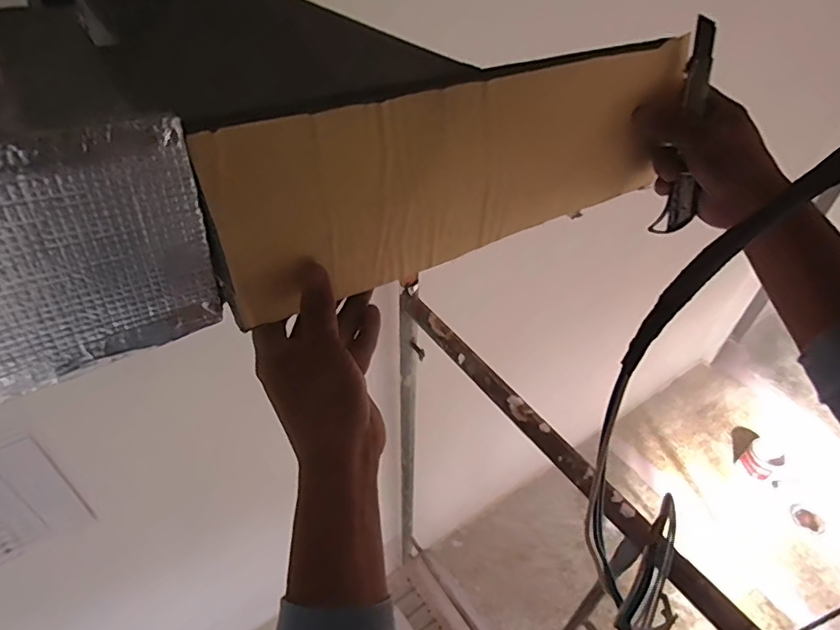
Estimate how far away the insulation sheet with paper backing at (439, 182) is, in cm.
39.6
